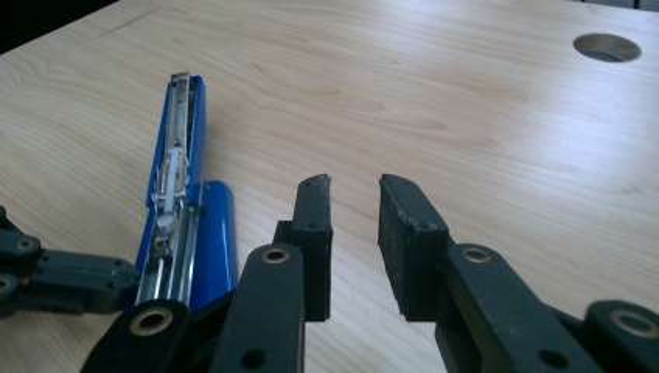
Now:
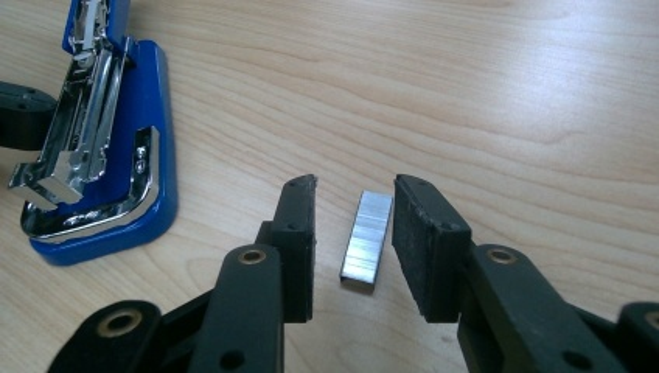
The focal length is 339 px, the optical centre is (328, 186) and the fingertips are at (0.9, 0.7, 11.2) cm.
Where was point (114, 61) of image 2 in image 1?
[189, 213]
